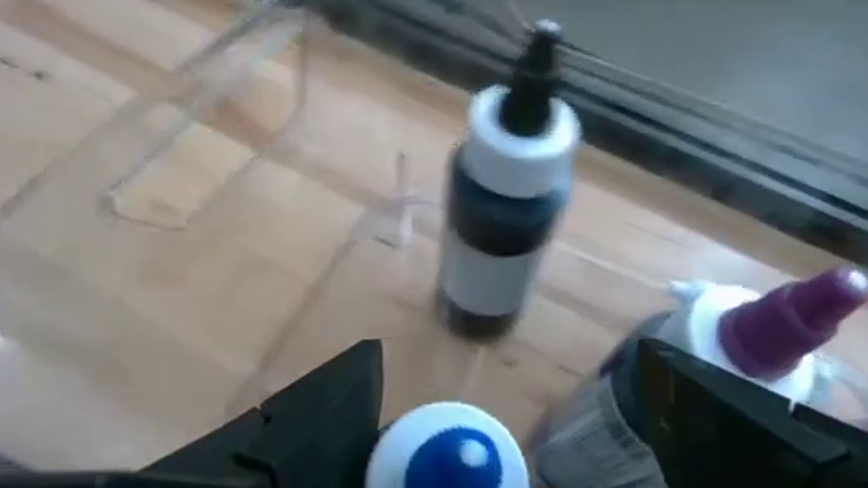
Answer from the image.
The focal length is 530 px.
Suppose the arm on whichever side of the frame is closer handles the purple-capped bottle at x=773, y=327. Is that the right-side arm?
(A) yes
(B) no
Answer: (A) yes
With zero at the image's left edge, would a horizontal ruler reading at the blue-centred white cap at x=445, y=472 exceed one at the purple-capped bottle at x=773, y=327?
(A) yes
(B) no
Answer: (B) no
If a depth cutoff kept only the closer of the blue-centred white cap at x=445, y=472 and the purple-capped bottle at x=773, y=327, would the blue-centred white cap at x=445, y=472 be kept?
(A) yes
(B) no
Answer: (A) yes
